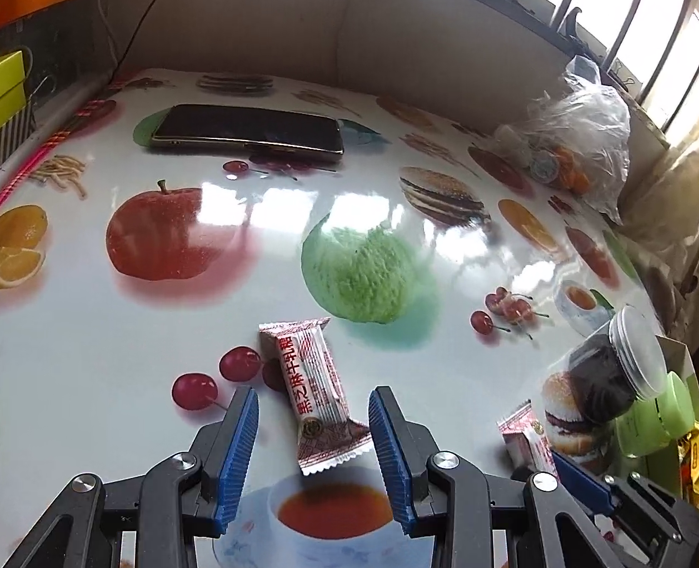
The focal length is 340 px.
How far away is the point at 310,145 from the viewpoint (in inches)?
10.46

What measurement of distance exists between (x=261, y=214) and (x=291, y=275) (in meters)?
0.052

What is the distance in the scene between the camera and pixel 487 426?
167mm

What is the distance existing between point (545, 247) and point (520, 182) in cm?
12.6

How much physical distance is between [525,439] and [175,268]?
0.209 meters

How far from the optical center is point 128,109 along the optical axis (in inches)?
10.19

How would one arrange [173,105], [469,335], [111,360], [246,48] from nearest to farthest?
[111,360] < [469,335] < [173,105] < [246,48]

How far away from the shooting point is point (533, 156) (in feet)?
1.337

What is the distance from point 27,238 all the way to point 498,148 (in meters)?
0.519

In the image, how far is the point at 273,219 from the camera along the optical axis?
0.212 metres

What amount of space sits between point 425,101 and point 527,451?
0.470m

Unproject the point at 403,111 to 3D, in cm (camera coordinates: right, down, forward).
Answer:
(7.5, -22.6, 40.6)

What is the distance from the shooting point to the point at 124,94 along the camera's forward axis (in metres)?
0.279

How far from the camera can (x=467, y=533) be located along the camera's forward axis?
52 millimetres

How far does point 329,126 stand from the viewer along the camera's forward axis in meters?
0.295

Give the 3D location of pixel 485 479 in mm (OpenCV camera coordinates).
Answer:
(34, 46, 68)

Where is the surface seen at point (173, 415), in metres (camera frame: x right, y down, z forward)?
(-0.074, 0.056, 0.124)

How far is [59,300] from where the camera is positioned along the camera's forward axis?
133 mm

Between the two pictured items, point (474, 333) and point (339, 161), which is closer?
point (474, 333)

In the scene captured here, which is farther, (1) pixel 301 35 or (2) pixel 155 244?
(1) pixel 301 35

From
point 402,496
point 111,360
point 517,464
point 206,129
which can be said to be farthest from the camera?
point 206,129

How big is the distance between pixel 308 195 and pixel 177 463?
0.200 metres

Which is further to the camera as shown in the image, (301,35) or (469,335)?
(301,35)
